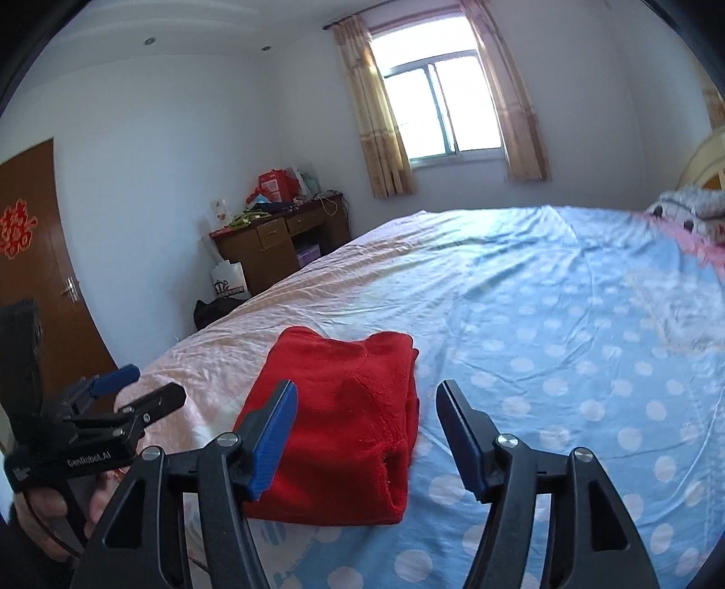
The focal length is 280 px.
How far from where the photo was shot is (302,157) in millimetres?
2533

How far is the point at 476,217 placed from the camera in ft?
3.73

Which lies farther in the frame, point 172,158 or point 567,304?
point 172,158

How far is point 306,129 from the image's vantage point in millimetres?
2356

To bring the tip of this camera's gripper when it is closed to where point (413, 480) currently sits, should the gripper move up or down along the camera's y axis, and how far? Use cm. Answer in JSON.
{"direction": "down", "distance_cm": 10.7}

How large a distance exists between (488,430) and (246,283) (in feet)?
7.12

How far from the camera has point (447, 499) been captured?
181 millimetres

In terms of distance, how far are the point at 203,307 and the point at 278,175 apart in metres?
1.32

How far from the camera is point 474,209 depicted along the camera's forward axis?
2030mm

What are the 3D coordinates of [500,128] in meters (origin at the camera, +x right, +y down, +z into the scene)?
(1.005, -1.372, 1.573)

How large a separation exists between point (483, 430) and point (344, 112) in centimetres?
278.9

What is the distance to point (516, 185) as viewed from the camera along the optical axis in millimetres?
1751

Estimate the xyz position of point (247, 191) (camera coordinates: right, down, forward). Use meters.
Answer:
(-1.083, -1.105, 2.223)

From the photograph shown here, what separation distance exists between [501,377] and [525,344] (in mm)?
78

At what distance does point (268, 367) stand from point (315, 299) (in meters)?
0.32

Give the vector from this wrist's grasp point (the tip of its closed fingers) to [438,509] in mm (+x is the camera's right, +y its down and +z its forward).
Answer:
(57, 120, 46)

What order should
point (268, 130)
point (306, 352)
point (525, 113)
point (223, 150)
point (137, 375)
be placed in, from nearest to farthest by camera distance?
point (137, 375), point (306, 352), point (525, 113), point (223, 150), point (268, 130)

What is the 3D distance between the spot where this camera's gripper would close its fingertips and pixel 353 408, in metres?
0.12

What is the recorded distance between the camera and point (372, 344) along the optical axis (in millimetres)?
338

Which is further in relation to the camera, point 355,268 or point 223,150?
point 223,150

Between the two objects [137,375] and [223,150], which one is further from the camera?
[223,150]

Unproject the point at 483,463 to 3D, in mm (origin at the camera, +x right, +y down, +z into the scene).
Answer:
(34, 43, 66)

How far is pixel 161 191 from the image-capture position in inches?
60.09

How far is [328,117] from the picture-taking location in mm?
2200

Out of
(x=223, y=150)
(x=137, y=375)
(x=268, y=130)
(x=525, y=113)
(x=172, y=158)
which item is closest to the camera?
(x=137, y=375)

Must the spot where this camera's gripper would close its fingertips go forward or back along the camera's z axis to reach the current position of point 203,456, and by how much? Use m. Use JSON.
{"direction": "back", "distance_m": 0.065}

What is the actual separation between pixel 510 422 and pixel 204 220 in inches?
92.76
